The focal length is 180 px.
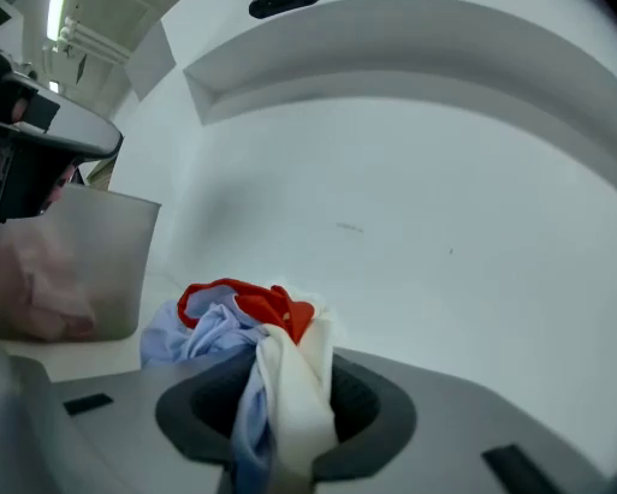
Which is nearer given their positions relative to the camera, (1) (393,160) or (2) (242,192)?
(1) (393,160)

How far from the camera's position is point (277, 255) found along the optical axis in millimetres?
361

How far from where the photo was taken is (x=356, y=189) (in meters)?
0.32

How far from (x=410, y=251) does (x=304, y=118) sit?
355mm

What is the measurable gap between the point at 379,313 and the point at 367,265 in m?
0.08

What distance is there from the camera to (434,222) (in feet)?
0.88

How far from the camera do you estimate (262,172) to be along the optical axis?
397 mm

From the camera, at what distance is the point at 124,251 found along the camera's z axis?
6.94 inches

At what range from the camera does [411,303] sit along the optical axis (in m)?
0.27

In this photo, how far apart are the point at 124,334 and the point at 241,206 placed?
352mm

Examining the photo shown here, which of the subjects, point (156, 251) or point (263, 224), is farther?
point (156, 251)

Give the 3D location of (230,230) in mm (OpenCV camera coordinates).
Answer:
(-189, -43, 415)

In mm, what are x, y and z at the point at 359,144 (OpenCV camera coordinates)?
(98, -194, 322)

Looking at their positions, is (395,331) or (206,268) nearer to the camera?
(395,331)

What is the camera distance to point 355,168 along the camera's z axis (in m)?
0.32

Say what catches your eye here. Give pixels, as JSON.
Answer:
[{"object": "basket", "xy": [83, 254]}]

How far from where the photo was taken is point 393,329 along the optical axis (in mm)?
271

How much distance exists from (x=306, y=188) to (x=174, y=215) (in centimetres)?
47.5
